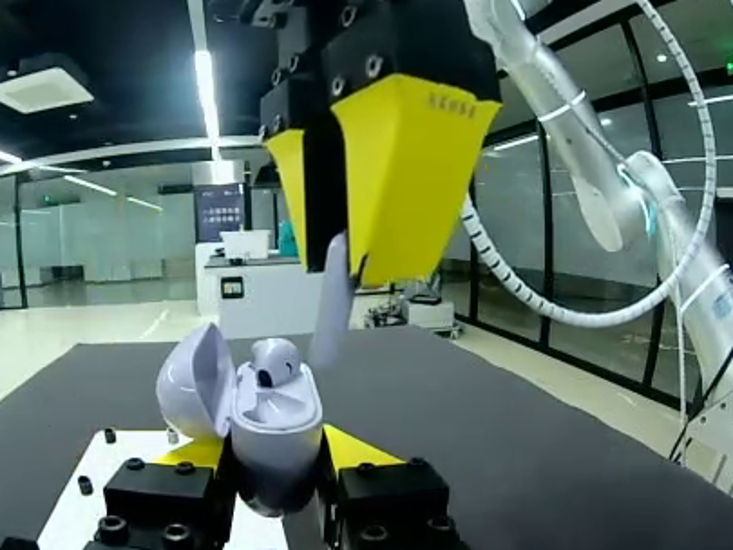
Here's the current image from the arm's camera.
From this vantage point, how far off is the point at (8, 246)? Depth: 3.42 metres.
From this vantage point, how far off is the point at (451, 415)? Depth: 0.37 metres.
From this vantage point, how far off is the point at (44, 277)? Depth: 3.64 metres.
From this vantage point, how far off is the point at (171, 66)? Depth: 2.68 metres.
